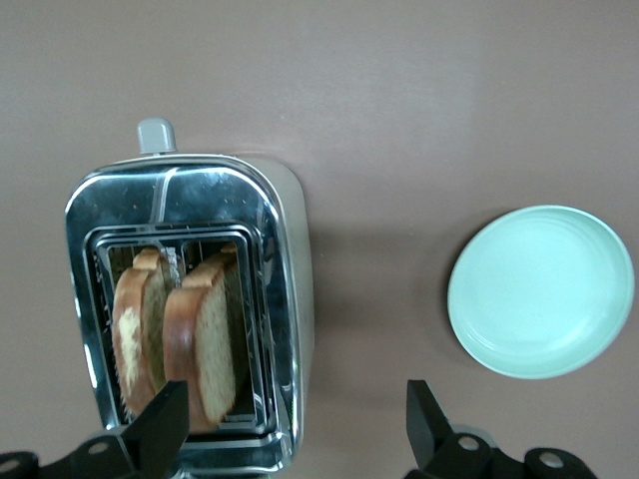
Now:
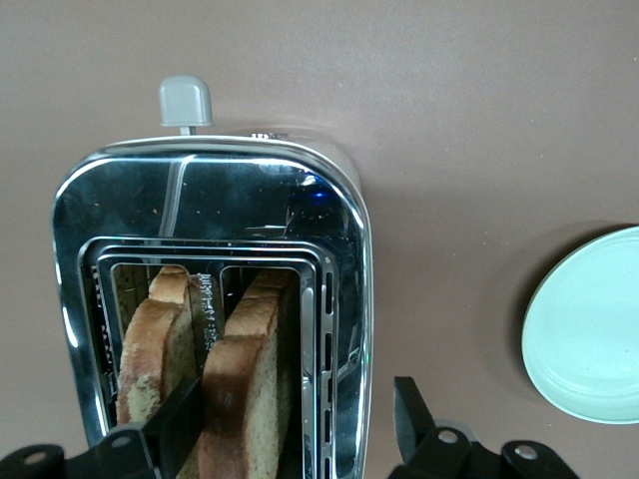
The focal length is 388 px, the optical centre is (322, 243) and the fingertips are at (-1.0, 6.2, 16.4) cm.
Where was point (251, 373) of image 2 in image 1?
[199, 308]
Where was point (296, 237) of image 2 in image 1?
[230, 217]
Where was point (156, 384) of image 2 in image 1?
[137, 314]
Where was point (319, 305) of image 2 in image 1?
[252, 267]
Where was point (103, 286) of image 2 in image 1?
[101, 264]
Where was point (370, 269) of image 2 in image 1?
[287, 239]
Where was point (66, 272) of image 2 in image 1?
[75, 255]
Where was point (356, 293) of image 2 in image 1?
[276, 255]
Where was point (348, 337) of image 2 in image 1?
[273, 287]
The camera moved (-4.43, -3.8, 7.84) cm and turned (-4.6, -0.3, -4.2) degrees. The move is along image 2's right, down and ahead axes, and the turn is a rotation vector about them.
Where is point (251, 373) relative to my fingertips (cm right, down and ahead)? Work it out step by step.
Same point in image 1: (199, 308)
Lens distortion: small
With the camera's turn undone = (199, 308) rotated by (4.6, 0.3, 4.2) degrees = (199, 267)
Shift in y = 267 - 373 = -106 px
Pixels from centre = 267 - 243 = 24 px
Depth = (focal length · move down - pixels from centre · move ahead) / shift = (388 · (-3.8) - 24 · 7.84) / (-106) = (-1474.4 - 188.16) / (-106) = -1662.56 / (-106) = 15.7 cm
Right of the camera = (x - centre x) · depth / focal length = (251 - 322) · 15.7 / 388 = -2.9 cm
Down from the camera = (y - centre y) · depth / focal length = (373 - 243) · 15.7 / 388 = 5.3 cm
Offset = (right, down, depth) - fingertips = (-2.9, 5.3, 15.7) - (-1.0, 6.2, 16.4) = (-1.9, -0.9, -0.7) cm
Between the fingers? maybe
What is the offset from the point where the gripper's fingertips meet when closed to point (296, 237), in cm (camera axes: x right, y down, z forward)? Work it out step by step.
Same point in image 1: (230, 217)
Lens distortion: small
With the camera's turn undone = (230, 217) rotated by (4.6, 0.3, 4.2) degrees = (235, 179)
Shift in x = 235 - 296 = -61 px
Pixels from centre = 235 - 322 = -87 px
Depth = (focal length · move right - pixels from centre · move ahead) / shift = (388 · (-4.43) - (-87) · 7.84) / (-61) = (-1718.84 - (-682.08)) / (-61) = -1036.76 / (-61) = 17.0 cm
Right of the camera = (x - centre x) · depth / focal length = (296 - 322) · 17.0 / 388 = -1.1 cm
Down from the camera = (y - centre y) · depth / focal length = (237 - 243) · 17.0 / 388 = -0.3 cm
Offset = (right, down, depth) - fingertips = (-1.1, -0.3, 17.0) - (-1.0, 6.2, 16.4) = (-0.1, -6.5, 0.6) cm
Between the fingers? no
